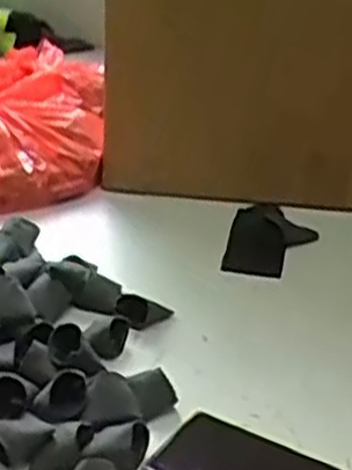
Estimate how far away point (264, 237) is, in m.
0.79
